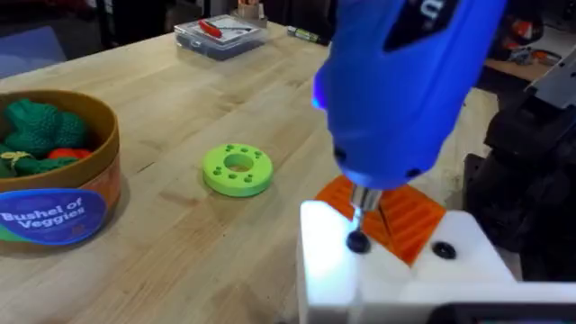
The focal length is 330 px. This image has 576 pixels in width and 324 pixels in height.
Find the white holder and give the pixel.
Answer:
(395, 269)

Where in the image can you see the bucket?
[55,194]

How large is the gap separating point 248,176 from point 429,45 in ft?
1.09

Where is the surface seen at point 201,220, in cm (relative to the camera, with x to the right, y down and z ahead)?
(-9.2, 6.0, 35.7)

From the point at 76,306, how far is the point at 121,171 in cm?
17.1

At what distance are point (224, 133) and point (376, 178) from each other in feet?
1.36

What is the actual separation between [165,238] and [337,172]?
249mm

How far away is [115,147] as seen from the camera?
29.6 centimetres

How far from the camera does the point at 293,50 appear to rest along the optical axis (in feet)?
2.77

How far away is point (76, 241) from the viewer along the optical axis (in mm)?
308

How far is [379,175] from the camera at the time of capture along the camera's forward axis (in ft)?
0.33

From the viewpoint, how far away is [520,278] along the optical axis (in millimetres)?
367

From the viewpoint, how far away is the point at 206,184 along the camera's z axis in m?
0.40

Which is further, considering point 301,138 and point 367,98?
point 301,138

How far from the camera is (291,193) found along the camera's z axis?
16.42 inches

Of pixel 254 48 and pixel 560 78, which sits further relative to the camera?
pixel 254 48

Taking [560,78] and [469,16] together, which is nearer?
[469,16]

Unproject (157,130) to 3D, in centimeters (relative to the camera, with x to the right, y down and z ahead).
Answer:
(-18.4, -5.1, 47.4)

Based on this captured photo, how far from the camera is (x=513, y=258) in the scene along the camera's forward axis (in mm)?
388
